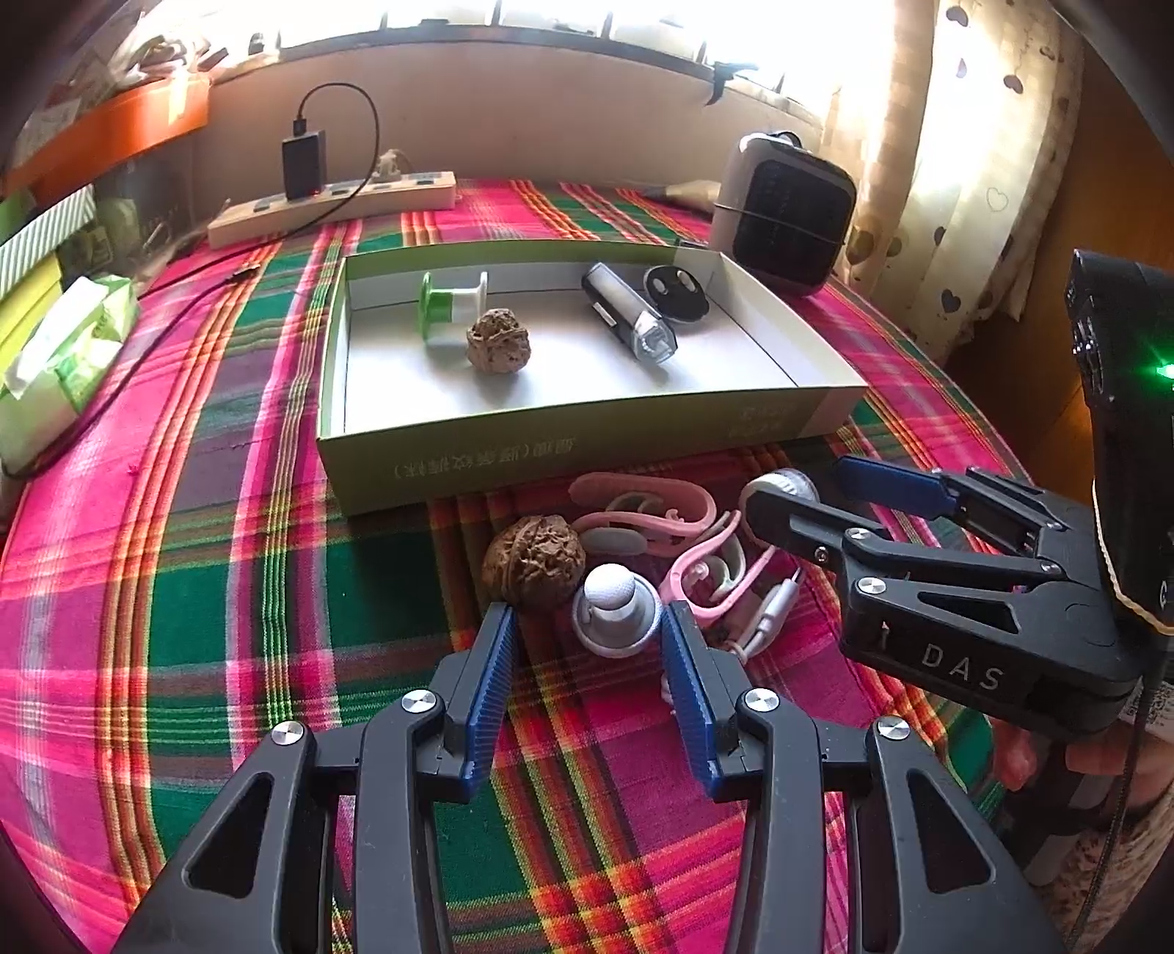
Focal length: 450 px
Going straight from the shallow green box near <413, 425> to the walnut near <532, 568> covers 5.1 centimeters.
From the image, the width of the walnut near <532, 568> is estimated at 2.8 centimeters.
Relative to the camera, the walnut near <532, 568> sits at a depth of 11.7 centimeters.
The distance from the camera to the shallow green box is 11.8 centimeters.
